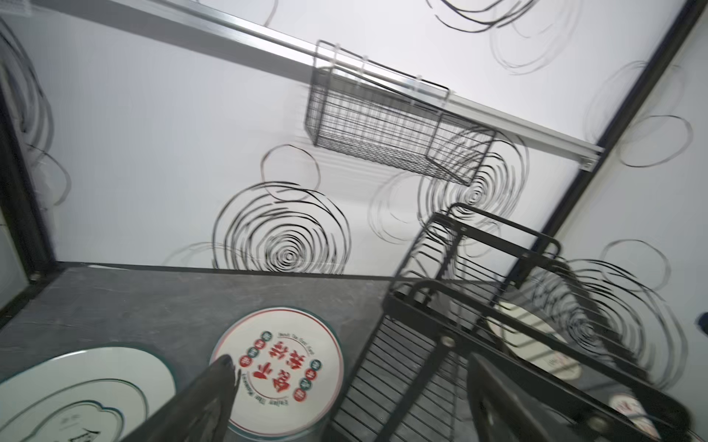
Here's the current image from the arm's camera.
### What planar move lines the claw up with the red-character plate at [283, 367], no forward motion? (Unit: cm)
left by 10.2 centimetres; down by 26.6 centimetres

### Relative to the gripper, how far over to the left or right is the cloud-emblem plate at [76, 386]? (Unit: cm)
left by 32.8 centimetres

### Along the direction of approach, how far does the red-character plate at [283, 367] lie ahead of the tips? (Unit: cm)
18.7 centimetres

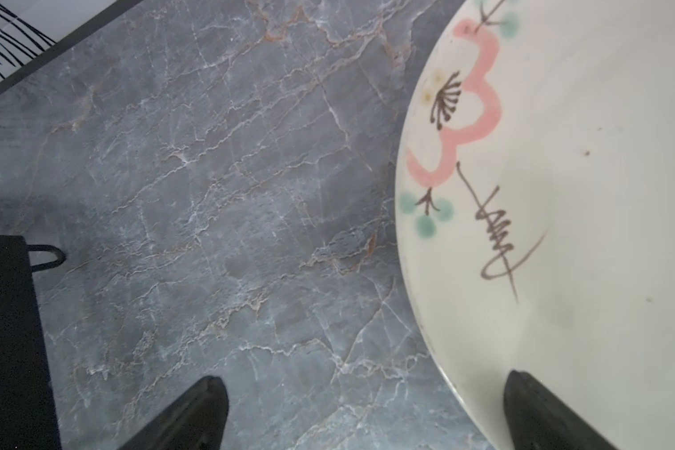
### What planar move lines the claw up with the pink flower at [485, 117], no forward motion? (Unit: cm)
right by 4.6 centimetres; up by 6.9 centimetres

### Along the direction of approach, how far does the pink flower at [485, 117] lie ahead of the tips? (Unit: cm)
5.2 centimetres

